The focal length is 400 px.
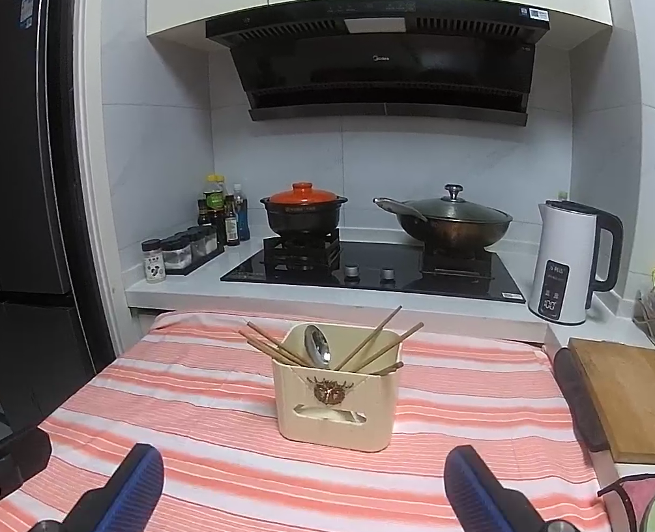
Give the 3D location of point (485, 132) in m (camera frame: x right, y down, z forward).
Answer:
(0.515, -0.453, 1.199)

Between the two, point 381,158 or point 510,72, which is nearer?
point 510,72

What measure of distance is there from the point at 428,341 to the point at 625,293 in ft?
1.707

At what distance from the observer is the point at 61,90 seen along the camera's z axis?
2.487 feet

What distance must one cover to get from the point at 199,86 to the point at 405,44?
2.340ft

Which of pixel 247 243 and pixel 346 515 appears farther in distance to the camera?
pixel 247 243

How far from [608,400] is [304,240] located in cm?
86.5

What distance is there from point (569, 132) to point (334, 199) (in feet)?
2.742

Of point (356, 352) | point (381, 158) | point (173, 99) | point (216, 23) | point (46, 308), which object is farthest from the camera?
point (381, 158)

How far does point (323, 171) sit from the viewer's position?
1361 millimetres

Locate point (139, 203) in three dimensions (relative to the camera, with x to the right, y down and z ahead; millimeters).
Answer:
(-513, -189, 1020)

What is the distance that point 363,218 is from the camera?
1.381 m

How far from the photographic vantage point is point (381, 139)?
1289mm

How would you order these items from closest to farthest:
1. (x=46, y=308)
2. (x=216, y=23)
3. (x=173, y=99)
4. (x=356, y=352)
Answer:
1. (x=356, y=352)
2. (x=216, y=23)
3. (x=46, y=308)
4. (x=173, y=99)

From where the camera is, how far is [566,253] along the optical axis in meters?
0.702

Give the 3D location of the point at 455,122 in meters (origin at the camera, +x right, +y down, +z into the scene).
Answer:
(0.418, -0.481, 1.216)

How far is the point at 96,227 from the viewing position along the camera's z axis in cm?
86.5

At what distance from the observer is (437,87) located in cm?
108.0

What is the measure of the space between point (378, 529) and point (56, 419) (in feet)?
1.786

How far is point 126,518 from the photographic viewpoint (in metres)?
0.079

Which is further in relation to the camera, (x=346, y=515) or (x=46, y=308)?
(x=46, y=308)

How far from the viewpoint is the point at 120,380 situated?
65.1 centimetres

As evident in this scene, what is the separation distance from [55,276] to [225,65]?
930 mm
